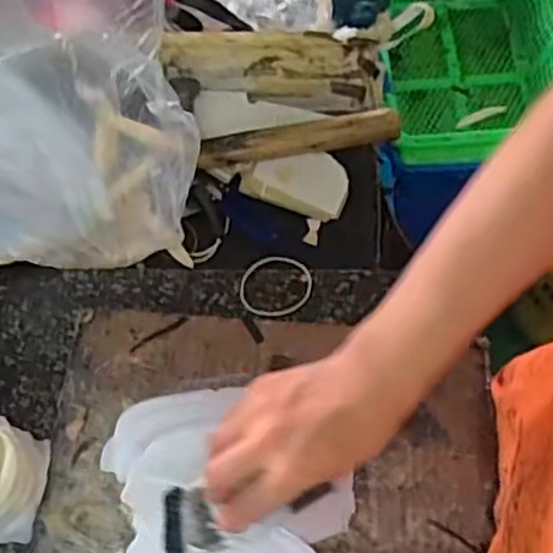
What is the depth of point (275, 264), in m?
0.603
